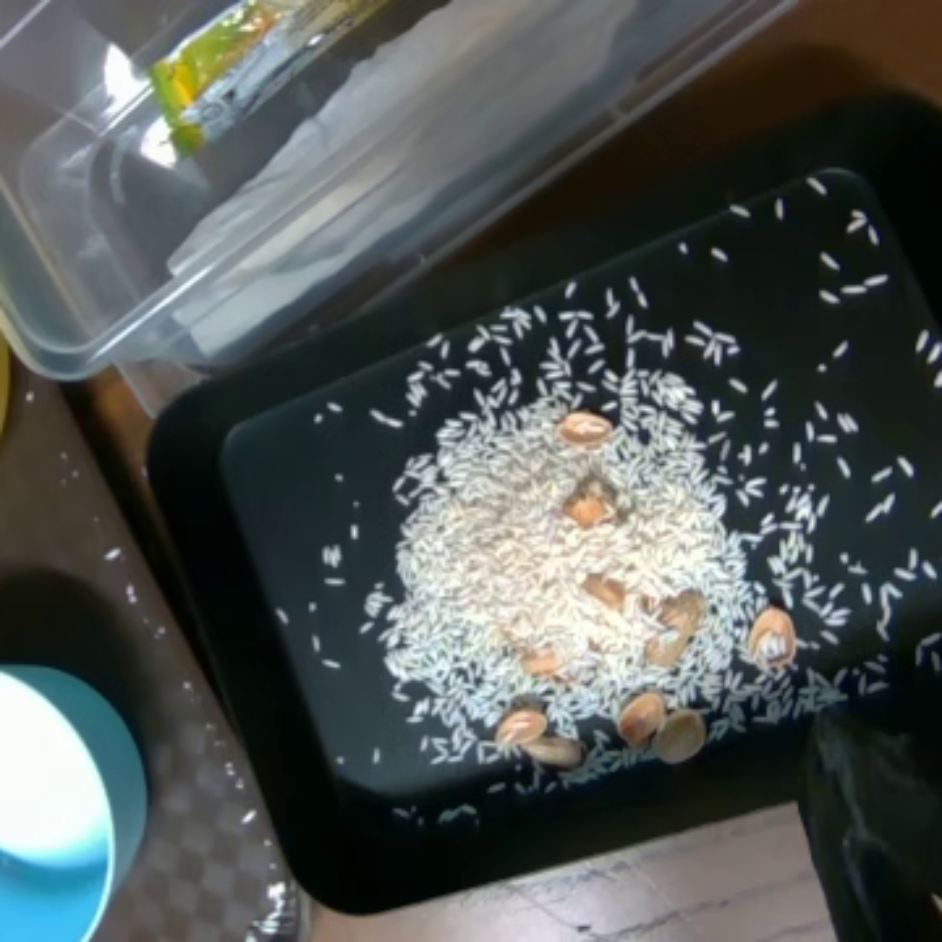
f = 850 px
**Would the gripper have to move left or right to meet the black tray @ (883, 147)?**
right

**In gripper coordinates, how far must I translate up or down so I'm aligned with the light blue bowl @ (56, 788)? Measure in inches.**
down 7.6

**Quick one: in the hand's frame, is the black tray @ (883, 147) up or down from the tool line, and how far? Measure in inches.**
up 2.1

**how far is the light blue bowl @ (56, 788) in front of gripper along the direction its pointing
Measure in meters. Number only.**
0.188

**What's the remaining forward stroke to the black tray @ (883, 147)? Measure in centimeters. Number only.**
21.0

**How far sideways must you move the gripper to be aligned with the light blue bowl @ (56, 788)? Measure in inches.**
left 5.2

